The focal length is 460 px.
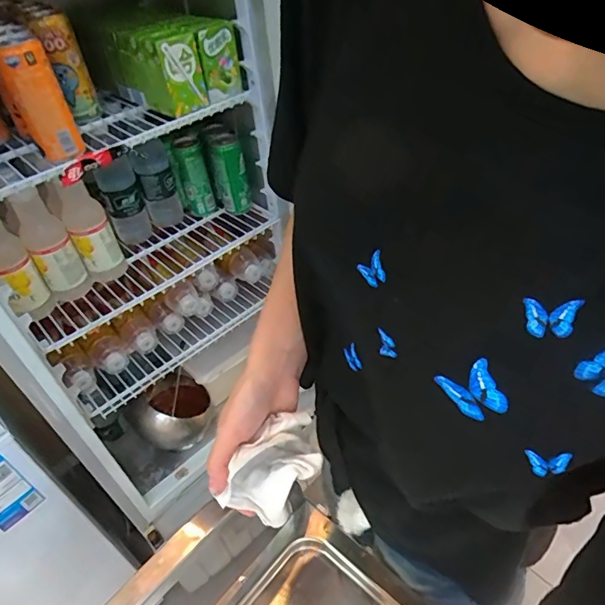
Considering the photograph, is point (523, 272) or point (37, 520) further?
point (37, 520)

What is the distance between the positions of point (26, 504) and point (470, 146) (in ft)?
2.58

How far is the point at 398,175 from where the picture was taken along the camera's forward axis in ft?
1.10

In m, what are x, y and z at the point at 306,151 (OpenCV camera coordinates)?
(0.003, -0.106, 0.324)

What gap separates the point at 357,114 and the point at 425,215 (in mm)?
86

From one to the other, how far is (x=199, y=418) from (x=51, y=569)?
1.175ft

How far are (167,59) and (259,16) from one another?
0.15 metres

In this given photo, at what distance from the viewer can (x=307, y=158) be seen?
0.33m

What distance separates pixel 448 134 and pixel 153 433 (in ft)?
2.84

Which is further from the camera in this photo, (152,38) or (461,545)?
(152,38)

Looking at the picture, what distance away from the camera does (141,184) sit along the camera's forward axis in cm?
85.9

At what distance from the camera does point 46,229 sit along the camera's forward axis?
760mm

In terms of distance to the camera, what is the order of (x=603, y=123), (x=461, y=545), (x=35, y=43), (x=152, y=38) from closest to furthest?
1. (x=603, y=123)
2. (x=461, y=545)
3. (x=35, y=43)
4. (x=152, y=38)

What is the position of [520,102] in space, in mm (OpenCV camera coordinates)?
(145, -133, 305)

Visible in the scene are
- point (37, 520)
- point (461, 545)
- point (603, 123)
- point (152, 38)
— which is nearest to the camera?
point (603, 123)

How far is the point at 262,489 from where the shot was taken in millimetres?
388

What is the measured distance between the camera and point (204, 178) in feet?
2.90

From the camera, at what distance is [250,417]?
1.281ft

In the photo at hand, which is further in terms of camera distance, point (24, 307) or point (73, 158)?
point (24, 307)

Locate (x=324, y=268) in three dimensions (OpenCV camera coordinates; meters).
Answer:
(0.017, -0.025, 0.346)

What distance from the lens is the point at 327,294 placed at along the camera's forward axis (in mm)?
354

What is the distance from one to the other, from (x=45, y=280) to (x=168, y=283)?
19.3 cm

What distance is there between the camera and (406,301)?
34.0 cm
